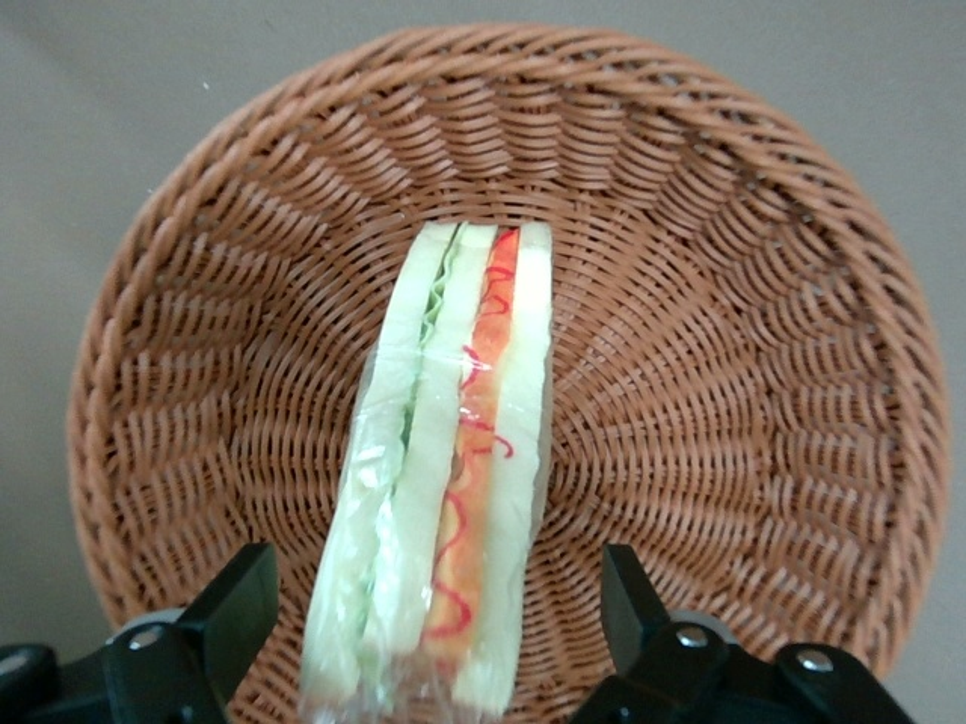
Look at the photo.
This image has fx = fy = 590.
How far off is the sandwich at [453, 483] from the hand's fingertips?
30 millimeters
